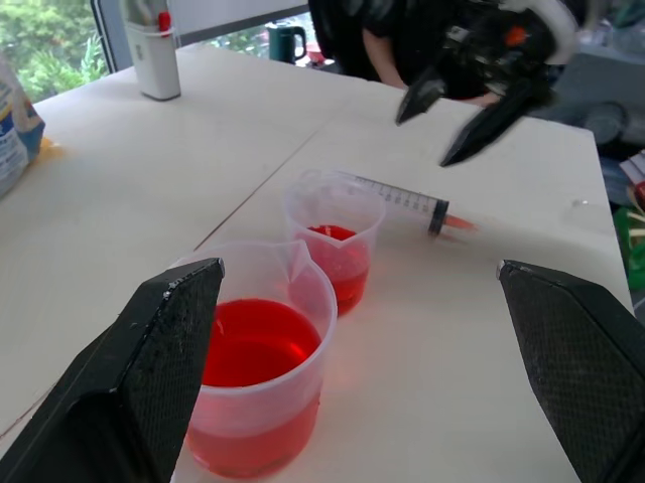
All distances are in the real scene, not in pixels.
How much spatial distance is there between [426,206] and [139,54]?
0.44 m

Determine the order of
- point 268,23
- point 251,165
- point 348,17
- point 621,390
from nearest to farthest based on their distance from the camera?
point 621,390 → point 251,165 → point 348,17 → point 268,23

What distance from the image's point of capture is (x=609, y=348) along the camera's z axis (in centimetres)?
6.3

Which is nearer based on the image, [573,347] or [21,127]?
[573,347]

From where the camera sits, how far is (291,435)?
21.4 cm

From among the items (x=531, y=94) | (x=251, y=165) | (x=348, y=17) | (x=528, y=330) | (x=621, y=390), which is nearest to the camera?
(x=621, y=390)

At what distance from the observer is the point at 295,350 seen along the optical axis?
0.817ft

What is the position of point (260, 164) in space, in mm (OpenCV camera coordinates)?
(-73, -93, 475)

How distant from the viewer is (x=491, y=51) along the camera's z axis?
261 mm

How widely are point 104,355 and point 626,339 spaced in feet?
0.27

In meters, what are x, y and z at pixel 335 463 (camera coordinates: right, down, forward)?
(0.008, 0.130, 0.231)

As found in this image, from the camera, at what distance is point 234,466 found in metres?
0.21

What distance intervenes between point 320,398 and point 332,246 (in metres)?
0.10

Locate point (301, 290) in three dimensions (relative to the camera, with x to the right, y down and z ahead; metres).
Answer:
(-0.011, 0.028, 0.231)

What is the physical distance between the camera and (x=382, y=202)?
0.30 meters

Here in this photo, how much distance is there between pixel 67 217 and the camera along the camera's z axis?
380 mm

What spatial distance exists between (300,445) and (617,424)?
200 millimetres

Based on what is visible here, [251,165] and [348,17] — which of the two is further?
[348,17]

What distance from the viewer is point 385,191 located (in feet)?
1.37

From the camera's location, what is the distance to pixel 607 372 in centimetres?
6.3

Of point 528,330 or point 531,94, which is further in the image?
point 531,94

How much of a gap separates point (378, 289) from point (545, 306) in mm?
261
